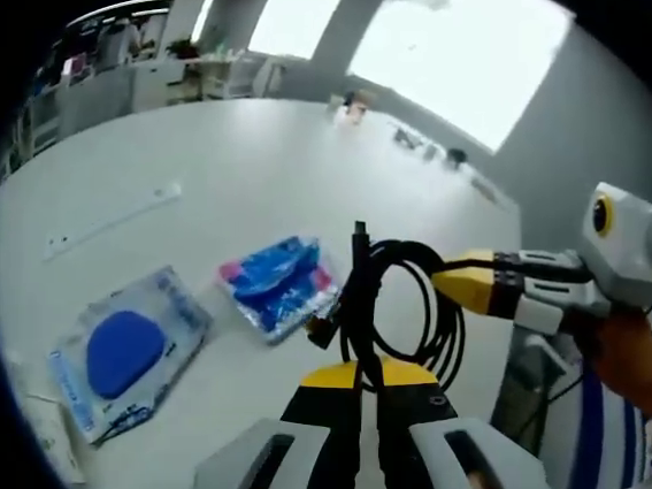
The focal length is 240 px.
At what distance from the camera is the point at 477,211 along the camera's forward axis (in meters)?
0.749

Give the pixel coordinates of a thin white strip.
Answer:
[110,221]

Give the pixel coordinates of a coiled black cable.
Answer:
[398, 307]

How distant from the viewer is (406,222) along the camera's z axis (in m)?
0.504

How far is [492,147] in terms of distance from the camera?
154.0cm

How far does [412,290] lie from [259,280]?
9.10 inches

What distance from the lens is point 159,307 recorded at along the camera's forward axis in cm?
21.2

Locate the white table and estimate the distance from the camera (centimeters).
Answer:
(258,169), 47.6 centimeters

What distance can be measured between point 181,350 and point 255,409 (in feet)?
0.299

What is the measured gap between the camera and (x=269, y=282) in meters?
0.263

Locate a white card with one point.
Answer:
(53, 434)

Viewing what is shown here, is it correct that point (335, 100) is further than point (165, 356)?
Yes

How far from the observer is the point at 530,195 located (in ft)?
4.618

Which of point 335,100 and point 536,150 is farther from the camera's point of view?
point 536,150

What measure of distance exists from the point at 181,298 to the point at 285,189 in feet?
0.956

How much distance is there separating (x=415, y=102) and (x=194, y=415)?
2409 mm

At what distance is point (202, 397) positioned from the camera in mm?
176

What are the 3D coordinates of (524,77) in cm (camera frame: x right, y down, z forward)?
(147.1, -137.2, 108.2)

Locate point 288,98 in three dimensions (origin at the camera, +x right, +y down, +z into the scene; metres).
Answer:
(-0.557, -1.903, 2.770)

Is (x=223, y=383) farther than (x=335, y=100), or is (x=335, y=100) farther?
(x=335, y=100)

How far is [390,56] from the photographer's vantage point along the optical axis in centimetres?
181.4
